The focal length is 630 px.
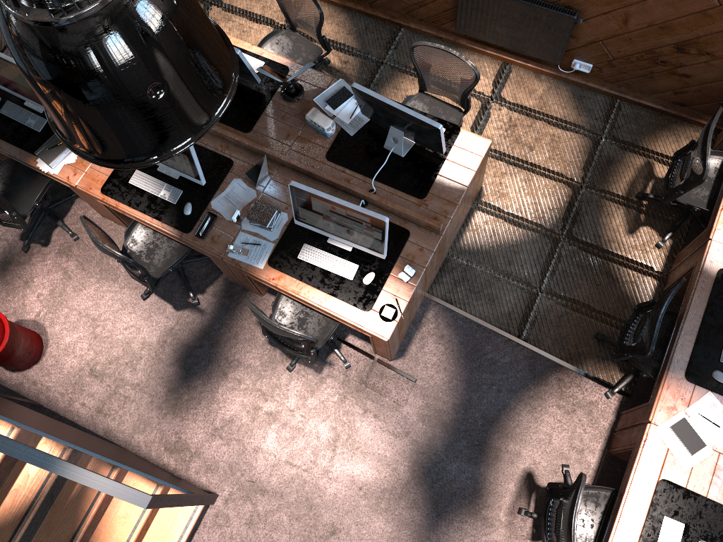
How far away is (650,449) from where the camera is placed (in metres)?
3.92

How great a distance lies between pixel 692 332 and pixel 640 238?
1.22 m

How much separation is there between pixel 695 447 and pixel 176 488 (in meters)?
3.43

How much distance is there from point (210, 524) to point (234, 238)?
2.14m

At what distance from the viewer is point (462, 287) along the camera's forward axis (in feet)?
16.9

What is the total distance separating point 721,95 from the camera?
16.8 ft

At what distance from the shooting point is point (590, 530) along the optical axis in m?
4.05

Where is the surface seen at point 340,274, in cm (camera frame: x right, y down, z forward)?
(-15, 2, 445)

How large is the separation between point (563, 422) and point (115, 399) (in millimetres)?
3527

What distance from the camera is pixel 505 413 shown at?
4.77 meters

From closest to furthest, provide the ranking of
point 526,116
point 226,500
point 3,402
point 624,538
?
point 624,538
point 3,402
point 226,500
point 526,116

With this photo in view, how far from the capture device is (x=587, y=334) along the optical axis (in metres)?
4.93

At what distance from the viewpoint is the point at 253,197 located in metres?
4.73

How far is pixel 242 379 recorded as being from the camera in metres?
5.02

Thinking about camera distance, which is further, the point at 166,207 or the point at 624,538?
the point at 166,207

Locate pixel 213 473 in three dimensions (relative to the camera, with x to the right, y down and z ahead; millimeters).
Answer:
(-1134, 1551, 4802)

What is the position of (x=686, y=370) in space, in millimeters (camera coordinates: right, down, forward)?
(2107, 647, 4057)

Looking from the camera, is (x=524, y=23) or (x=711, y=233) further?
(x=524, y=23)

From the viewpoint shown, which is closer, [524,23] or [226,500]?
[226,500]

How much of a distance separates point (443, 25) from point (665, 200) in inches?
102

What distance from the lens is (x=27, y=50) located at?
3.70 ft

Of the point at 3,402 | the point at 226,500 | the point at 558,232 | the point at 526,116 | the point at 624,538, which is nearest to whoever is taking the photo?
the point at 624,538

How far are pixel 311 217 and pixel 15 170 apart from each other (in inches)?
110
